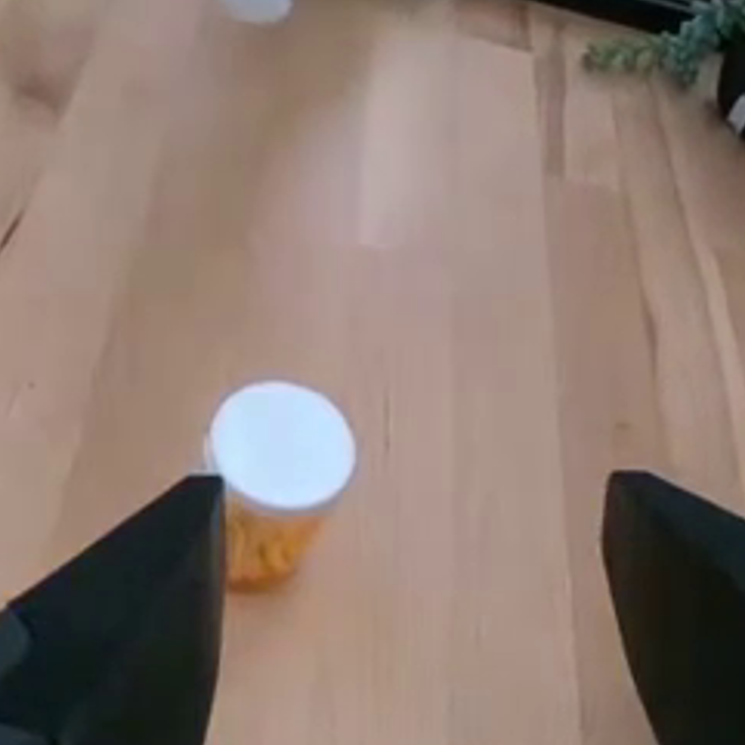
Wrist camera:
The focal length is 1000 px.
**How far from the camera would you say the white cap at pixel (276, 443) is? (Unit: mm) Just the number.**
304

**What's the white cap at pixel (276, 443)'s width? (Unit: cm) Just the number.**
4.4

